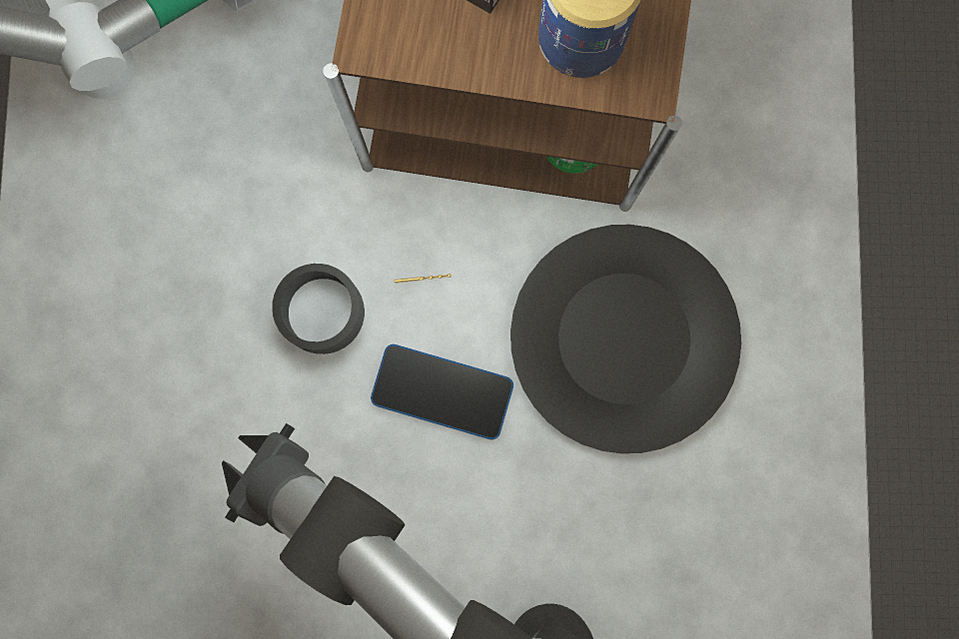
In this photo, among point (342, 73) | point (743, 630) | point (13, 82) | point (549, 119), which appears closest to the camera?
point (342, 73)

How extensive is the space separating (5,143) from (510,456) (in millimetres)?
673

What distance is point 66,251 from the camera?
1.139 metres

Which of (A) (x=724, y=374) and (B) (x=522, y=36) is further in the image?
(A) (x=724, y=374)

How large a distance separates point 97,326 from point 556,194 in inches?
20.95

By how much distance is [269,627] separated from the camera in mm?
1086

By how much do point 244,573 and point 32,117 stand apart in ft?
1.867

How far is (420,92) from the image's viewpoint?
3.313ft

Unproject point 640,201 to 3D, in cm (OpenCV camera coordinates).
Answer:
(18.2, -13.3, 114.7)

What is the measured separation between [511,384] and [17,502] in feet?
1.809

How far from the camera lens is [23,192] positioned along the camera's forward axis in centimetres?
114.8

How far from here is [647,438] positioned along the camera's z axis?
3.609 ft

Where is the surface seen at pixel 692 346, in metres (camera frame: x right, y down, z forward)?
(0.235, 0.030, 1.121)

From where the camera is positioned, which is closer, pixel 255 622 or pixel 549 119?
pixel 549 119

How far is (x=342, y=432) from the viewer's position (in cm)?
111.3

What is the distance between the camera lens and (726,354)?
1.112 metres

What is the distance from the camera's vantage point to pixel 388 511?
2.675 feet
